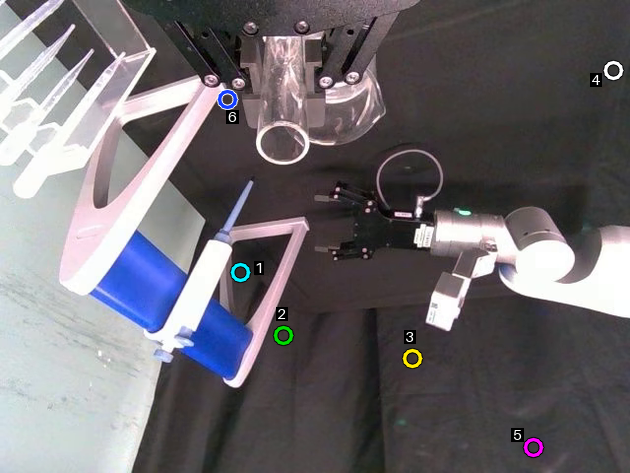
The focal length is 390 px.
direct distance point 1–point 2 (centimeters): 22.1
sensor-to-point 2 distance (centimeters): 91.4
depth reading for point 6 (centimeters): 49.3
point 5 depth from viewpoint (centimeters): 65.6
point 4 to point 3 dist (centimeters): 58.7
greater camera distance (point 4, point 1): point 1
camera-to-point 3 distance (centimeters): 79.4
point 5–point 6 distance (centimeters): 74.0
